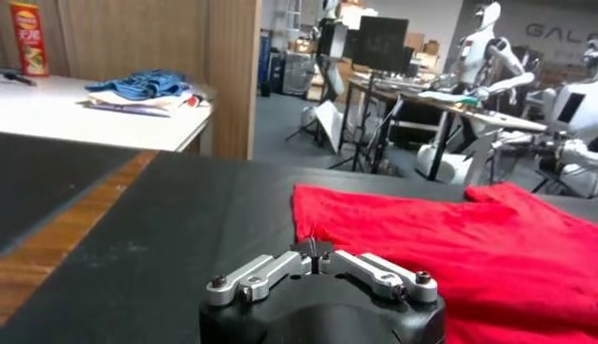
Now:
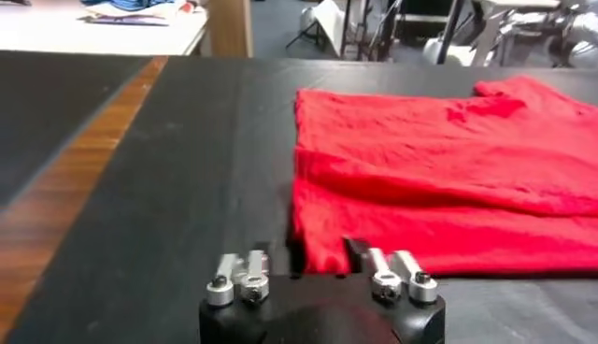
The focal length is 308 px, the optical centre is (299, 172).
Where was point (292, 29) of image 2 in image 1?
[293, 124]
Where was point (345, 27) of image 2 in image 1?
[343, 127]
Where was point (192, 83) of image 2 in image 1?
[176, 187]
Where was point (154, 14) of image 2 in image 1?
[157, 105]
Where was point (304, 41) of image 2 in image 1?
[303, 136]
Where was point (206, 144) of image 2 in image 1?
[172, 282]
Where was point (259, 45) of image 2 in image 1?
[260, 139]
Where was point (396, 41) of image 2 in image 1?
[391, 144]
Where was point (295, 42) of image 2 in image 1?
[295, 136]
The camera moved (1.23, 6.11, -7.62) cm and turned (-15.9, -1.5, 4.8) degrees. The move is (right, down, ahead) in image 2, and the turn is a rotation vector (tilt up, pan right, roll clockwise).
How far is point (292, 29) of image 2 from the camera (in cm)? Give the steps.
Same point in image 1: (293, 124)
Lens distortion: small
Without the rotation = (293, 124) rotated by (15.9, 1.5, -4.8) degrees = (293, 31)
Shift in y = 31 - 29 = 2 px, too small to triangulate
Depth by eye ≈ 390.5 cm
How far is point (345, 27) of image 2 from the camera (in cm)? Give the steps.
Same point in image 1: (343, 127)
Lens distortion: small
Without the rotation = (343, 127) rotated by (15.9, 1.5, -4.8) degrees = (347, 29)
Shift in x = 347 - 345 = 2 px, too small to triangulate
Depth by eye ≈ 314.2 cm
